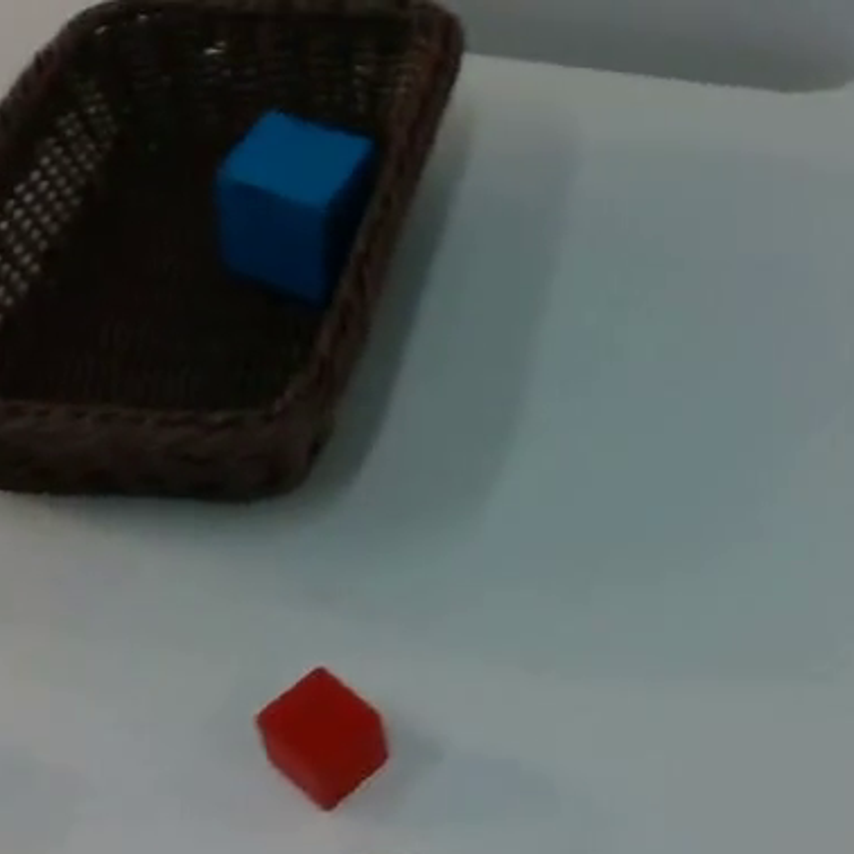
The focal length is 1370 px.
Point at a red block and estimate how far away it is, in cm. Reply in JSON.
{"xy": [326, 744], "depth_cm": 43.6}
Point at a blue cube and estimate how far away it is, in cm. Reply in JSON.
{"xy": [294, 179], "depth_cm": 56.2}
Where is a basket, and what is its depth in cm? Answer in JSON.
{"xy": [59, 337], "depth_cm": 58.9}
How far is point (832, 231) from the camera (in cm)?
63.7
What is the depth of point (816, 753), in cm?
45.6
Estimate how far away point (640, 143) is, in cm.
68.8
